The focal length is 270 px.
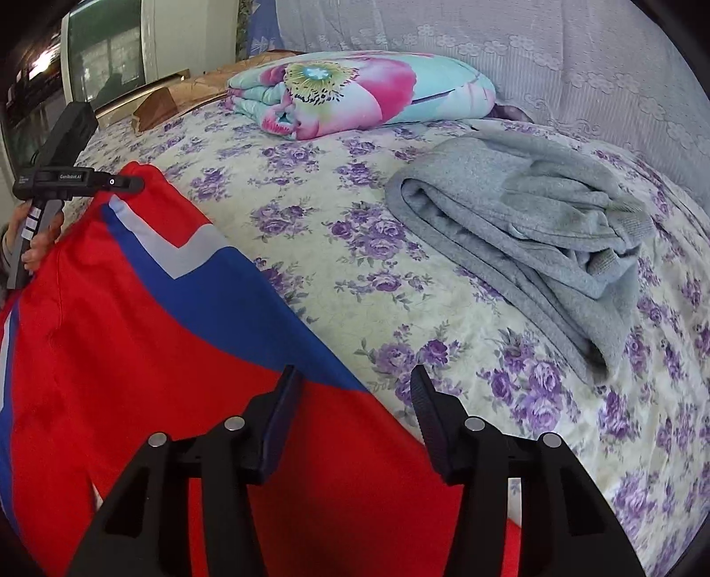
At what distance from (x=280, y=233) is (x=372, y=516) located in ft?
0.64

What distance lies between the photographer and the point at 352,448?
102 millimetres

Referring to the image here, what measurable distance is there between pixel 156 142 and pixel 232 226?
0.39 meters

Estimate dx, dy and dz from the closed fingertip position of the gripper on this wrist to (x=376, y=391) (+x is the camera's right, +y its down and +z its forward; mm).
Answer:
(9, 9, 6)

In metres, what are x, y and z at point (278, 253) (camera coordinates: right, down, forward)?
(-0.057, -0.036, 0.191)

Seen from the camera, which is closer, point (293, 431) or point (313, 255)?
point (293, 431)

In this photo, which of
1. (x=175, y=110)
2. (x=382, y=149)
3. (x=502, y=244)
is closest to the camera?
(x=502, y=244)

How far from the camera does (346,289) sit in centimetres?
17.5

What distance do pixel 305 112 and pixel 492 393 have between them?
0.33m

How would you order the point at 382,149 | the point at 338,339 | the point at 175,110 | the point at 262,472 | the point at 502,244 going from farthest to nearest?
the point at 175,110
the point at 382,149
the point at 502,244
the point at 338,339
the point at 262,472

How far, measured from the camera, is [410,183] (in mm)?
205

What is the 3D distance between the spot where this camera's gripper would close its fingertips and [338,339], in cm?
3.1

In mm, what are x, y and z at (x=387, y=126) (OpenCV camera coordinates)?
(47, -271, 356)

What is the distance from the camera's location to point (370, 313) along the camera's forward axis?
165 mm

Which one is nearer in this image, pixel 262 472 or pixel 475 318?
pixel 262 472

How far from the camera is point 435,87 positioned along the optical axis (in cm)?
31.5

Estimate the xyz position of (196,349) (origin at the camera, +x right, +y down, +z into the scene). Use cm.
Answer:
(-9.0, 2.6, 13.3)

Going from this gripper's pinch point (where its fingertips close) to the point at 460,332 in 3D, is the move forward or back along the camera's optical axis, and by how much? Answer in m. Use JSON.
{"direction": "forward", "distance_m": 0.029}

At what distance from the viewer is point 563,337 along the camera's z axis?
0.505 ft

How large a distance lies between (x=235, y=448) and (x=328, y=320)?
10.1 centimetres

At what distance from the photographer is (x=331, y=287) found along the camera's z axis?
0.18 m

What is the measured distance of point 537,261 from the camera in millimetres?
164

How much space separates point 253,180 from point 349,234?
4.90 inches

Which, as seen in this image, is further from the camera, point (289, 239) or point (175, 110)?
point (175, 110)

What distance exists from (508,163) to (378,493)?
266 mm

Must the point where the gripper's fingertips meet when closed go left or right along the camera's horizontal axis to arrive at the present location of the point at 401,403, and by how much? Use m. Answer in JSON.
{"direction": "right", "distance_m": 0.021}

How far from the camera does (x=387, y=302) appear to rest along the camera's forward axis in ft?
0.56
